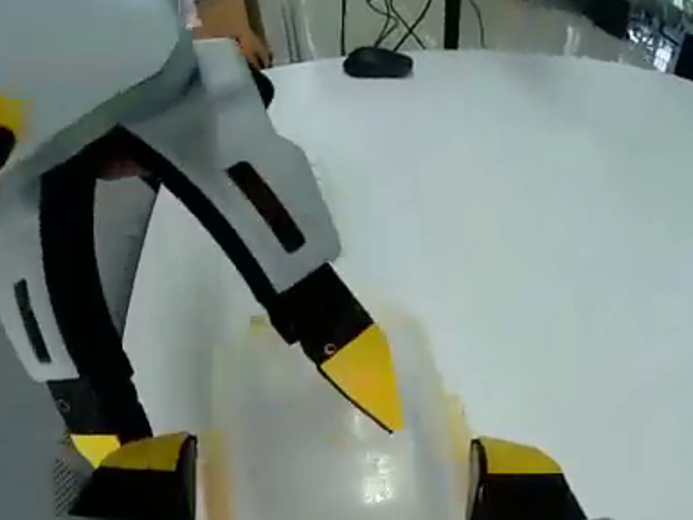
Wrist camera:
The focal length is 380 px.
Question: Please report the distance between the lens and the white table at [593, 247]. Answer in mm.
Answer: 293 millimeters.

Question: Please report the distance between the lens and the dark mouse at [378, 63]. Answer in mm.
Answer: 482 millimeters.

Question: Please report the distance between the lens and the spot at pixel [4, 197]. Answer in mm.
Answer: 76 millimeters.

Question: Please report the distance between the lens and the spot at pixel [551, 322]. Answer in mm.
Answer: 253 millimeters.

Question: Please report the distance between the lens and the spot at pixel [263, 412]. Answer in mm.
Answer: 227 millimeters.

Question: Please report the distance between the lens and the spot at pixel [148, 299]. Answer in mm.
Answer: 286 millimeters.

